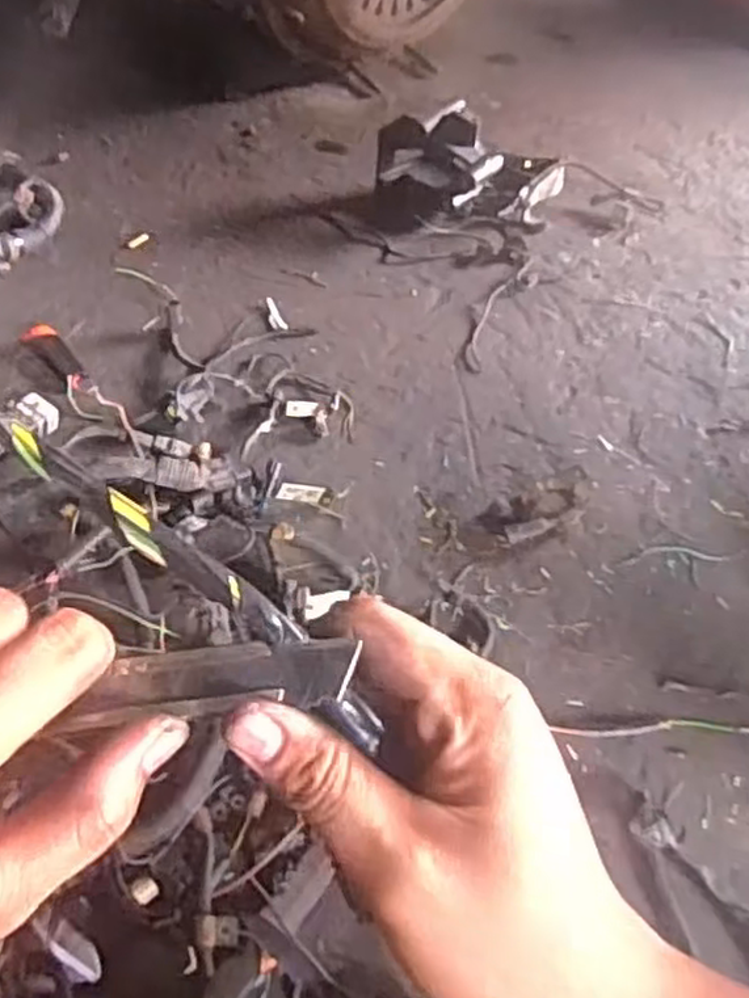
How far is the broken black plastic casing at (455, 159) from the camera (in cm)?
142.5
